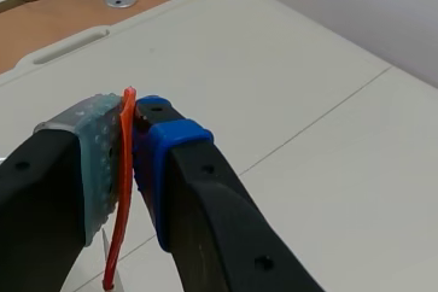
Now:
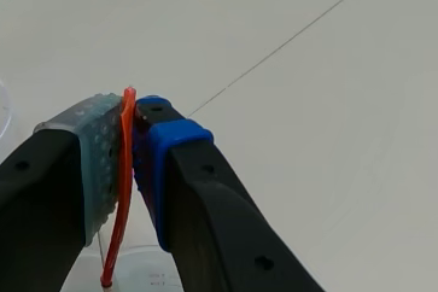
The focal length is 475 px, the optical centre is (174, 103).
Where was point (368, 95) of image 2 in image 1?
[363, 194]
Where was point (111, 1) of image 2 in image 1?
[138, 84]
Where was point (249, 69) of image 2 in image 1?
[257, 160]
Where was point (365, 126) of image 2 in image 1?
[358, 223]
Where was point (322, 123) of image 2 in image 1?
[320, 218]
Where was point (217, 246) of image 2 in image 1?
on the gripper
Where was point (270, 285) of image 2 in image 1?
on the gripper
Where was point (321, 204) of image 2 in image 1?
out of view
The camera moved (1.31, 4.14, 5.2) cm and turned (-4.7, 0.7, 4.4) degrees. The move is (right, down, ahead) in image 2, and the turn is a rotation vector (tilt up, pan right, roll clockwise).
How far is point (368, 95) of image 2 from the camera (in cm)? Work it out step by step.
Same point in image 1: (363, 194)
Lens distortion: small
With the camera's turn undone = (363, 194) rotated by (4.7, -0.7, -4.4) degrees = (359, 140)
Shift in y = 140 − 95 = 45 px
Pixels from centre = 140 − 103 = 37 px
Depth = (focal length × move down − pixels from centre × move ahead) ÷ shift = (475 × 4.14 − 37 × 5.2) ÷ 45 = (1966.5 − 192.4) ÷ 45 = 1774.1 ÷ 45 = 39.4 cm
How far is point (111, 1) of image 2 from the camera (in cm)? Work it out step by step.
Same point in image 1: (138, 84)
Lens distortion: small
With the camera's turn undone = (138, 84) rotated by (4.7, -0.7, -4.4) degrees = (129, 48)
Shift in y = 48 − 1 = 47 px
Pixels from centre = 48 − 103 = -55 px
Depth = (focal length × move down − pixels from centre × move ahead) ÷ shift = (475 × 4.14 − (-55) × 5.2) ÷ 47 = (1966.5 − (-286)) ÷ 47 = 2252.5 ÷ 47 = 47.9 cm
